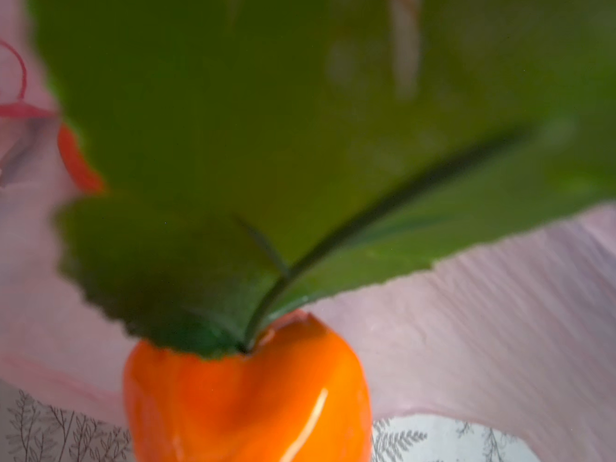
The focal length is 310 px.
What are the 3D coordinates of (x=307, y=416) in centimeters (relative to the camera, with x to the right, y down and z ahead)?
(0.0, 2.9, 4.9)

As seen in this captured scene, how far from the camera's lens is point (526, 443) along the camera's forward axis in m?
0.208

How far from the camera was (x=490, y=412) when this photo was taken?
8.32 inches

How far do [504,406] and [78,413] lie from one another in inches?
10.66

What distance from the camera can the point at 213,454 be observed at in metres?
0.051

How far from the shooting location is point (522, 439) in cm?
20.8

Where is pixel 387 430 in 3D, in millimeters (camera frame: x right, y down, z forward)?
(49, 117, 194)

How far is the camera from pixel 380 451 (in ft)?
0.617

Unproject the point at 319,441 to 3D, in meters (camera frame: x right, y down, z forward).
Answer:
(0.002, 0.033, 0.050)

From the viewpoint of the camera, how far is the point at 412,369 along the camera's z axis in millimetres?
213

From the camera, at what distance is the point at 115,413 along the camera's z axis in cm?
16.8

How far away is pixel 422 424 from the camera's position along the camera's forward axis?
200 millimetres

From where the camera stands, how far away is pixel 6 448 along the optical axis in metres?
0.148
